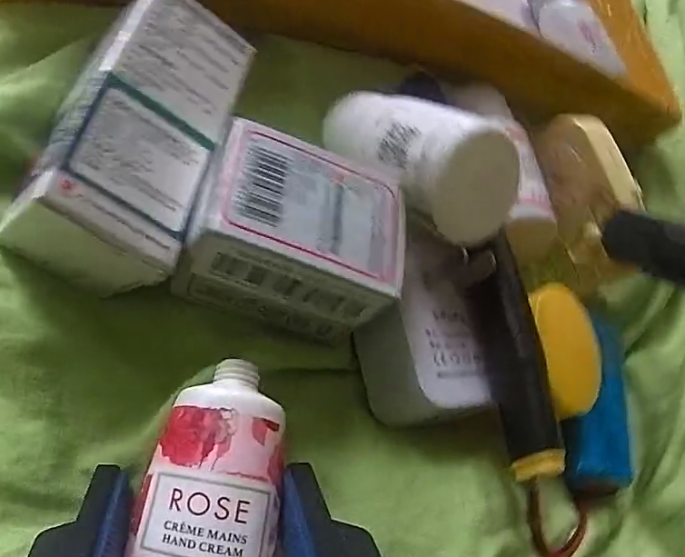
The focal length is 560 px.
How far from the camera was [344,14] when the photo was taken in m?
0.179

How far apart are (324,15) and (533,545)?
0.178 m

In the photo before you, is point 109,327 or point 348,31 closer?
point 109,327

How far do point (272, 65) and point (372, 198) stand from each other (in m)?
0.078

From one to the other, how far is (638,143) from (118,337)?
0.843 ft

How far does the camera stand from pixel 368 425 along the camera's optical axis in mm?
141

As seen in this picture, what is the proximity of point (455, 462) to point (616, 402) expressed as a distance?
0.276 feet

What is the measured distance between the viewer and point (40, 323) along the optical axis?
4.50 inches

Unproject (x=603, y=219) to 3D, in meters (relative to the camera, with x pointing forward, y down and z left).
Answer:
(0.181, -0.022, -0.093)

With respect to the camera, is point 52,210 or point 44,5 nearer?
point 52,210

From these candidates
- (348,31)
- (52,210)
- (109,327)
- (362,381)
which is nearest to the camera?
(52,210)

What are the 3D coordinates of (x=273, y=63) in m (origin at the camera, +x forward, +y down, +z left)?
(0.184, -0.075, 0.021)

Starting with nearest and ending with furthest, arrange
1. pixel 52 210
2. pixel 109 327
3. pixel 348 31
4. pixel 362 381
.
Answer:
pixel 52 210 → pixel 109 327 → pixel 362 381 → pixel 348 31

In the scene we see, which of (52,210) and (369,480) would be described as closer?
(52,210)

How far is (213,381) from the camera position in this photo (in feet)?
0.407

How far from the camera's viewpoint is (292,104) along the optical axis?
179 mm

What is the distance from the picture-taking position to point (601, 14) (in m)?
0.293

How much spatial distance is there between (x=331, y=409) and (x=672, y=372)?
0.179 m

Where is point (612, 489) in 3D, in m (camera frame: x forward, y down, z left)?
(0.176, 0.070, -0.102)

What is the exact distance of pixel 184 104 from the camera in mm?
126

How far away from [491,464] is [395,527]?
0.036 m

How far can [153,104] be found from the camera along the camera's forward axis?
0.391ft

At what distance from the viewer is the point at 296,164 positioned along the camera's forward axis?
12.8 centimetres
